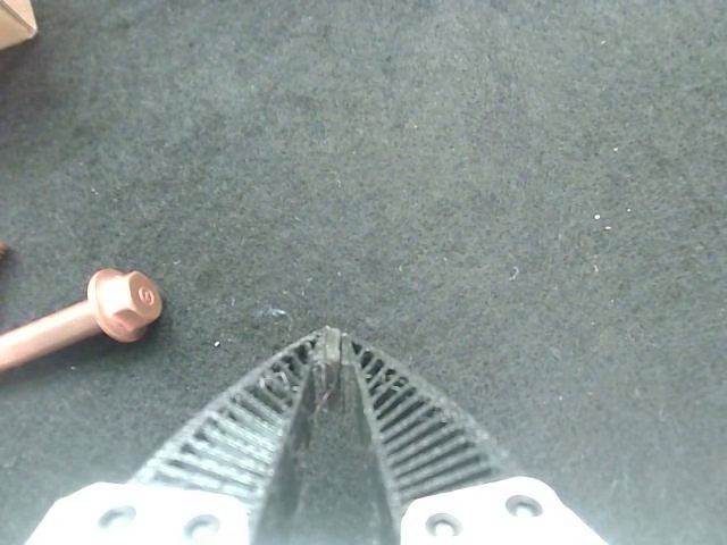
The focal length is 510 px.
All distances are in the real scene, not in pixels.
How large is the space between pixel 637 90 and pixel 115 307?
15.2cm

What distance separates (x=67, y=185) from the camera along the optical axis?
0.538 feet

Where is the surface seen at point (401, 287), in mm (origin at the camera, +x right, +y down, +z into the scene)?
(12, 7, 143)

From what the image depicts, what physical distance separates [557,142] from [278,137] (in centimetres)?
7.9

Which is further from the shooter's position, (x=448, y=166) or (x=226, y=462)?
(x=448, y=166)

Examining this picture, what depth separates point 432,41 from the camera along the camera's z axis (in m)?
0.15

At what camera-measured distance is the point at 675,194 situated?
13.5 centimetres

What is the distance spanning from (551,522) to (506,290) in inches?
2.85

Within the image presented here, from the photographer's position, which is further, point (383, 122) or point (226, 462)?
point (383, 122)

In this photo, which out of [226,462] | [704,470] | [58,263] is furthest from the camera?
[58,263]

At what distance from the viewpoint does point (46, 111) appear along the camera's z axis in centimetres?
16.9

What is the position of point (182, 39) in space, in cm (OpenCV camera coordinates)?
(-5.5, -7.1, 16.4)

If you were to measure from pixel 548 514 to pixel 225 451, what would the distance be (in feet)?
0.17

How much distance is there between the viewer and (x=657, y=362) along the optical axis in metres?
0.13

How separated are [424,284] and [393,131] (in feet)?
0.15

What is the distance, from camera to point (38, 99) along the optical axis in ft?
0.56

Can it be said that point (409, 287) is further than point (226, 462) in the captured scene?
Yes

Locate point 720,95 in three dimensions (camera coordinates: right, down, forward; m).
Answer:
(0.096, -0.045, 0.137)

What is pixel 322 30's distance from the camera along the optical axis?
15.7 cm

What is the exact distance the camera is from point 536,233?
0.457 feet

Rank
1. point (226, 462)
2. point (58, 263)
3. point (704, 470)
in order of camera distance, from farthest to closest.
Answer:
point (58, 263) → point (704, 470) → point (226, 462)

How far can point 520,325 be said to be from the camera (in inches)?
5.39

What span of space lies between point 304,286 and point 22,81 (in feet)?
0.39
